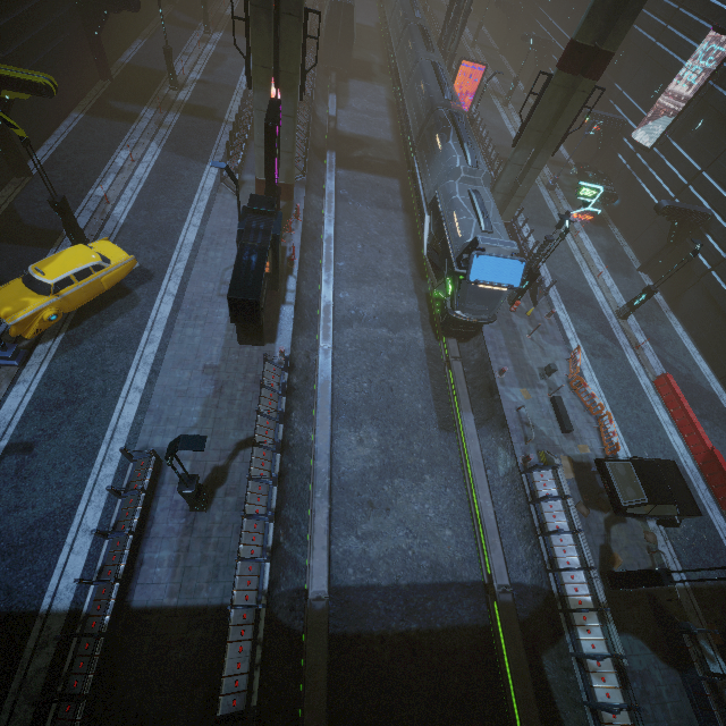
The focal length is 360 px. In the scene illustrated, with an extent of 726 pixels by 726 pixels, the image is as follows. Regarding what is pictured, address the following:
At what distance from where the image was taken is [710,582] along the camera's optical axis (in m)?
14.5

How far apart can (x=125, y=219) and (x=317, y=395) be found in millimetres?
13727

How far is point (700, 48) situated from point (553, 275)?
17.4 m

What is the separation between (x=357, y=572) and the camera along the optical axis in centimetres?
1308

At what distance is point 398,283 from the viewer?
21.9 m

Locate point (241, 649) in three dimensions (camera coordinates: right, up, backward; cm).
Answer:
(-337, -792, -1004)

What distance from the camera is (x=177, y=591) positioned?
10.9 m

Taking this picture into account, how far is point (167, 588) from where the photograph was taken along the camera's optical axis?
10.8 m

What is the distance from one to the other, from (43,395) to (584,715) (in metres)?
21.0

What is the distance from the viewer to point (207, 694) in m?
9.79

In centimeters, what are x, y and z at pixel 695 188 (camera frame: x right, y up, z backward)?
(2163, 1131, -2358)

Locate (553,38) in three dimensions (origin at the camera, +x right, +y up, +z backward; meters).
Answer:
(20.51, 35.09, -39.19)

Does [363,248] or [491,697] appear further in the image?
[363,248]

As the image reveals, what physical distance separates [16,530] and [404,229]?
2393cm

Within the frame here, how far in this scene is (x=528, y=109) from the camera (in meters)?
39.8

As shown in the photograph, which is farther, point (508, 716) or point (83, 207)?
point (83, 207)

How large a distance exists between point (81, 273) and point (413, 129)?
23043mm

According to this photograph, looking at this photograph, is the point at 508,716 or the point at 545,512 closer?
the point at 508,716

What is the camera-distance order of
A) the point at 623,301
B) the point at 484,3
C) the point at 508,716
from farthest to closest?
the point at 484,3, the point at 623,301, the point at 508,716

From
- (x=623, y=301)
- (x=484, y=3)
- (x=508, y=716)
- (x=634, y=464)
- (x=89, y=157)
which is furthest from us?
(x=484, y=3)

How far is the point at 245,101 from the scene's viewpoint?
87.5ft

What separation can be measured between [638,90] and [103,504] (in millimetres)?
42983

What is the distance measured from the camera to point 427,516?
48.1 ft
